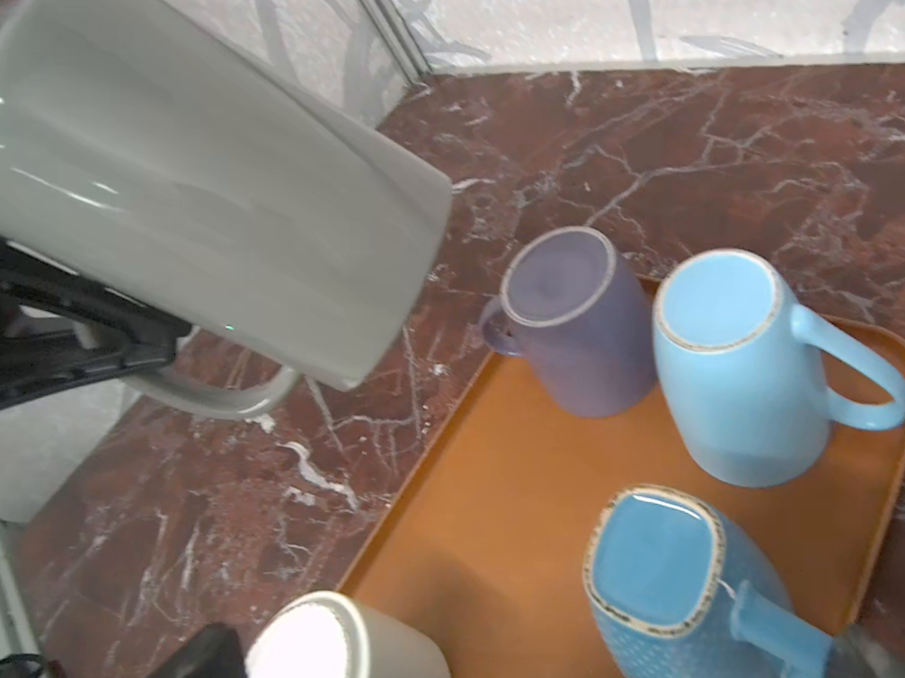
**left or right: which way must the white-dotted blue ceramic mug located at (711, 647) shift to be centred horizontally in the frame?**
left

**What is the depth of the white-dotted blue ceramic mug relative to the orange tray located at (471, 557), as seen from the camera: closer or farther?**
closer

**Does the white-dotted blue ceramic mug appear to the left or to the right of the orange tray located at (471, 557) in the frame?**
right

